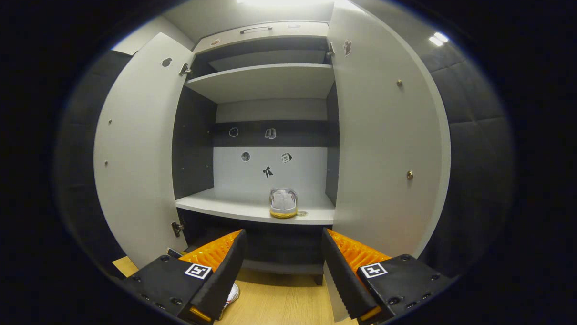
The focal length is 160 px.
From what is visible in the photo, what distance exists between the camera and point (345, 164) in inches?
10.97

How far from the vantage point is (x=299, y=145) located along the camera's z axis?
59.5 centimetres

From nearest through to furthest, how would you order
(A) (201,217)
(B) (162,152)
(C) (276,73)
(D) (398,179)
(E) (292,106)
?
(D) (398,179) → (B) (162,152) → (C) (276,73) → (A) (201,217) → (E) (292,106)

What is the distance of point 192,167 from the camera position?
458 millimetres

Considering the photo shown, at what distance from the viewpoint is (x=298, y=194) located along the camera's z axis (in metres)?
0.564

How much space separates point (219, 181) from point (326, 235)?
23.42 inches

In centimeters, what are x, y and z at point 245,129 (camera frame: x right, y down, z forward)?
(-17.8, -15.9, 60.3)

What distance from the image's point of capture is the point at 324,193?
1.934 ft

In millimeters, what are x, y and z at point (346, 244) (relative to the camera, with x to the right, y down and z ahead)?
(49, 77, 103)

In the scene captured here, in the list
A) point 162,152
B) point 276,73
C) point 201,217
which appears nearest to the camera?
point 162,152

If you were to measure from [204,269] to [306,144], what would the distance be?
1.870 ft

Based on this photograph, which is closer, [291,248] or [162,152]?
[162,152]

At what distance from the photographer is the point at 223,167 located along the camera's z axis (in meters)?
0.612

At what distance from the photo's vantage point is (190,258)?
7.2cm

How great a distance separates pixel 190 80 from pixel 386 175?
0.565 meters

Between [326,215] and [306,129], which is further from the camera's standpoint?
[306,129]

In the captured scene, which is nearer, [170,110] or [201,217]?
[170,110]

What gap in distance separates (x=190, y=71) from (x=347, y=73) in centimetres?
47.6

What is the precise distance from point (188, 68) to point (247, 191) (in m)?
0.586

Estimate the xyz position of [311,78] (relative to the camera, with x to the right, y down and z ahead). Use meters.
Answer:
(0.071, -0.295, 0.403)

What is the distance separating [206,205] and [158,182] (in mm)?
159

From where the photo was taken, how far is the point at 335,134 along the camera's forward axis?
0.445 meters

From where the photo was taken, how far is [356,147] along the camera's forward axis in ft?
0.743
